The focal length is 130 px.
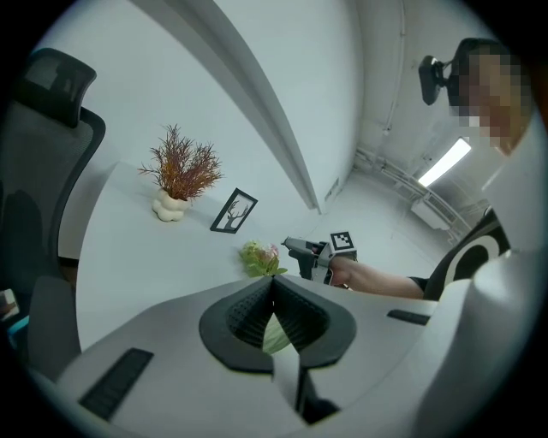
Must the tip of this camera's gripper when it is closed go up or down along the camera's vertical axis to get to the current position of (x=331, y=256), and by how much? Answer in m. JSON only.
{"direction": "down", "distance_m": 0.045}

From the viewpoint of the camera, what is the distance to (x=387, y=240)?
2387 mm

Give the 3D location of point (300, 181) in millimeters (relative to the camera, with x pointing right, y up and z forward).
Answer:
(388, 459, 1680)

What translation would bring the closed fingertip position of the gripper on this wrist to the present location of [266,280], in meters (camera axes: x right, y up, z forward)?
(-0.012, 0.001, -0.012)

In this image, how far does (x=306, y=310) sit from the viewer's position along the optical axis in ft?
0.220

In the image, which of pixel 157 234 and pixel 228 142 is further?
pixel 228 142

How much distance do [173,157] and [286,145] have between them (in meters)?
0.992

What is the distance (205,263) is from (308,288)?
0.330 m

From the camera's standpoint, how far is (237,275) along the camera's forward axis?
36.5cm

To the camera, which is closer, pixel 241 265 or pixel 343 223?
pixel 241 265

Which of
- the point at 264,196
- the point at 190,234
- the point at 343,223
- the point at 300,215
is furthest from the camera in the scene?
the point at 343,223

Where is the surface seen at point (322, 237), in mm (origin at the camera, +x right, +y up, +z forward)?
(1241, -536, 3040)

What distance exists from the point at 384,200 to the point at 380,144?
4.836 feet

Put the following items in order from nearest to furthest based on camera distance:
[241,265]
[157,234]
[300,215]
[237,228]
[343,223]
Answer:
[157,234] → [241,265] → [237,228] → [300,215] → [343,223]

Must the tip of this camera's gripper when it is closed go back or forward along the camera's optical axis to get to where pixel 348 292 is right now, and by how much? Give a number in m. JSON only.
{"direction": "back", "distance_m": 0.039}

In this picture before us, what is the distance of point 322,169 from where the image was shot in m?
1.585

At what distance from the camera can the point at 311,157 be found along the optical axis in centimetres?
120.1

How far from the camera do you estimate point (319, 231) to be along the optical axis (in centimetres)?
309.5

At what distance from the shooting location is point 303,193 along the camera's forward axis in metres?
1.962

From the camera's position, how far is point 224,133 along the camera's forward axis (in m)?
0.648

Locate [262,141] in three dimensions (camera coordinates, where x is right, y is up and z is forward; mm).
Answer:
(-71, 550, 876)

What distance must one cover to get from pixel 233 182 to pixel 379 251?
10.938ft

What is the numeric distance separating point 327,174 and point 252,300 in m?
2.077

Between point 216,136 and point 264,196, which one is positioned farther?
point 264,196

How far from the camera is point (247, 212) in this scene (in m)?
0.607

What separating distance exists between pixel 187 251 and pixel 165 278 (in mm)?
110

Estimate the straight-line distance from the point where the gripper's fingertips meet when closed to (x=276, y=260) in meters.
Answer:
0.336
